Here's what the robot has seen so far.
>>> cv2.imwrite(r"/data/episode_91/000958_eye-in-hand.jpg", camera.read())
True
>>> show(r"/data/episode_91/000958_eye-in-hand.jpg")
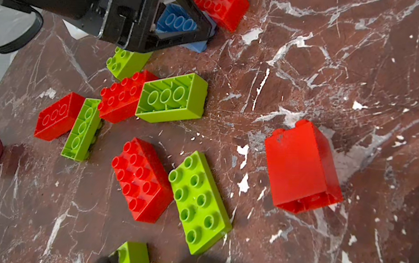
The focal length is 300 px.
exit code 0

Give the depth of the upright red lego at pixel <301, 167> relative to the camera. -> 0.164 meters
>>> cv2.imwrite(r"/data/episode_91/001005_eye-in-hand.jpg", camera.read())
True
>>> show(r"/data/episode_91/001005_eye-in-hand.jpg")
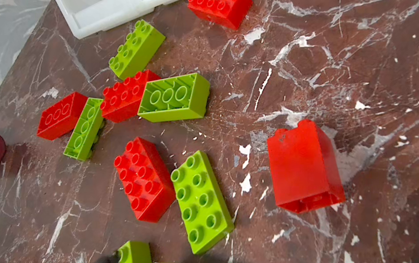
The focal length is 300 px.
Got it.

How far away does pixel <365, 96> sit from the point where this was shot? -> 0.184 meters
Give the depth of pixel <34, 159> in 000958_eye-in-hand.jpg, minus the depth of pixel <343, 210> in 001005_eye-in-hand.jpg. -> 0.260 meters
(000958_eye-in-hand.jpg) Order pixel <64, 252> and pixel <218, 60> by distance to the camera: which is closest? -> pixel <218, 60>
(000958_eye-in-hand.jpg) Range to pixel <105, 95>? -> 0.338 meters
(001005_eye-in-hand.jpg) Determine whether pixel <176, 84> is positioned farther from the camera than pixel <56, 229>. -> no
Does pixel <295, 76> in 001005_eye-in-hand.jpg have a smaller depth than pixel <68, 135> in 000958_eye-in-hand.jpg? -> yes
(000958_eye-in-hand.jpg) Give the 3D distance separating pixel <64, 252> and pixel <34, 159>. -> 0.155 meters
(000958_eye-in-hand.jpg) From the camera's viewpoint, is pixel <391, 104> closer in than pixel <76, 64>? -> yes
